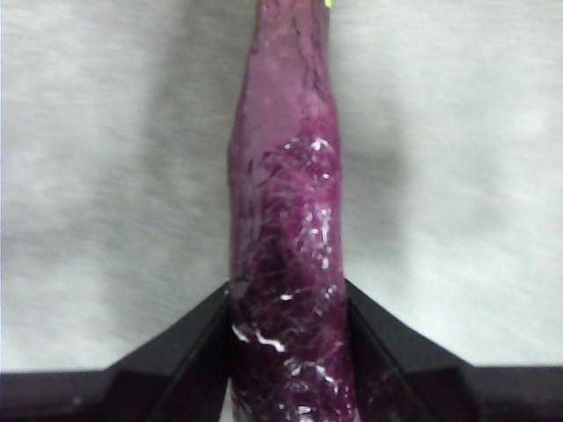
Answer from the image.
Input: How far is the point at (99, 368) from where the picture was taken in inches? Just the number.
Output: 5.8
Input: How far from the point at (99, 368) is the point at (230, 149) in inches? Just the number.
Output: 4.0
Input: Estimate how far from the lens the point at (230, 149) is. [inches] Just the number.
Output: 4.0
Input: Estimate depth: the point at (353, 243). [inches] Just the number.
Output: 6.0
Input: The point at (261, 236) is how far from the camera in inches? Just the number.
Output: 3.7
Input: what is distance between the point at (3, 46) and the point at (519, 219)
[inches] Just the number.
Output: 7.9
Input: Tell me how far into the scene the point at (519, 219) sits, measured from the camera. [inches] Just the number.
Output: 6.2
